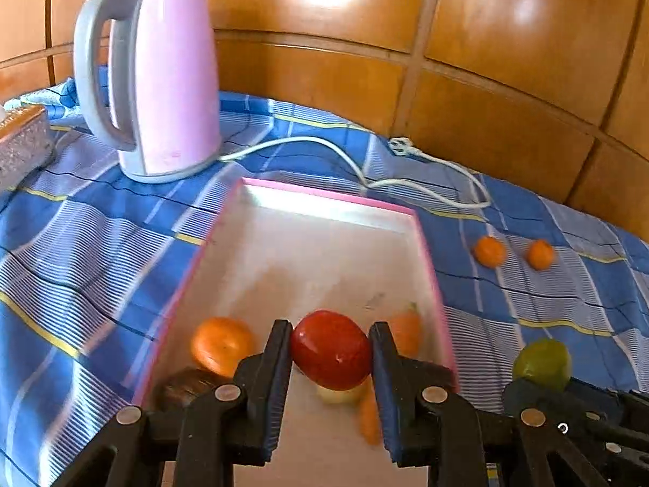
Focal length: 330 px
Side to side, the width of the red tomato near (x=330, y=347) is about 30mm.
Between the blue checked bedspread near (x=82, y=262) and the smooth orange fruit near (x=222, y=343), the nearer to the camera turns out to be the smooth orange fruit.
